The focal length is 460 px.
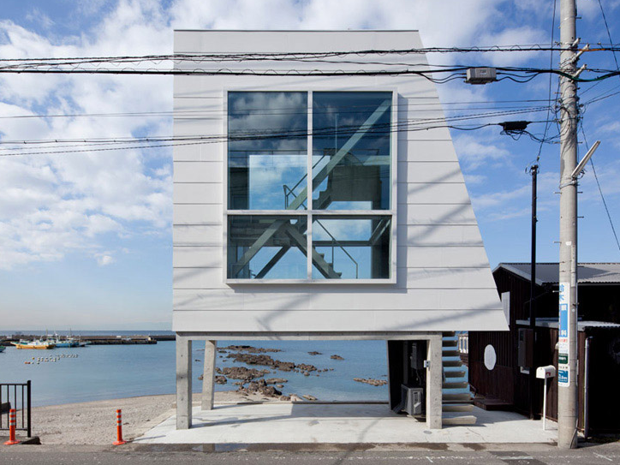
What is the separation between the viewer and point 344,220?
11.2 m

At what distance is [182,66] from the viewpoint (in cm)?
1122

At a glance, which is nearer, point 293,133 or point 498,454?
point 498,454

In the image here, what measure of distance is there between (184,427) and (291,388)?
25.2m

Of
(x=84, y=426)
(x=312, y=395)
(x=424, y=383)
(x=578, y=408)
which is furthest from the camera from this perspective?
(x=312, y=395)

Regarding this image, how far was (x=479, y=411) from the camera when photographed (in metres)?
13.5

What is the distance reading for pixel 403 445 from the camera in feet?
31.4

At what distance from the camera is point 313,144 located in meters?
11.2

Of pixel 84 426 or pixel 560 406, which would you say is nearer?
pixel 560 406

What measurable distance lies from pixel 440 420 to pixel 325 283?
4.30 meters

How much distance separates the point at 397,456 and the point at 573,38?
9.10 metres

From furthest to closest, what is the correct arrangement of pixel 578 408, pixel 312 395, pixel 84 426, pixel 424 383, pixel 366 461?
pixel 312 395, pixel 84 426, pixel 424 383, pixel 578 408, pixel 366 461

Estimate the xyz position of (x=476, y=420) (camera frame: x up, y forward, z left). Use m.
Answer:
(-4.97, 12.25, -4.41)

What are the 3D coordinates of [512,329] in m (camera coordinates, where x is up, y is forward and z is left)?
(-2.99, 14.30, -6.26)

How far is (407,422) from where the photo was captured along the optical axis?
11.8m

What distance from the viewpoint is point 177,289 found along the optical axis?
10910 millimetres

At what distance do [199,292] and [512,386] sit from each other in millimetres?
9605

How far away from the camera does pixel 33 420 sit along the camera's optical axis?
19021 millimetres

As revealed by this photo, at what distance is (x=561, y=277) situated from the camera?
9.62 meters

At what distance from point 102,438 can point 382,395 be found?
2192cm

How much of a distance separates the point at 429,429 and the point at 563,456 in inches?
118

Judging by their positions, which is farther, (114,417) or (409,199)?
(114,417)

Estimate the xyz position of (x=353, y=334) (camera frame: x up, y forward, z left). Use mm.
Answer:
(-2486, 11288, -1054)
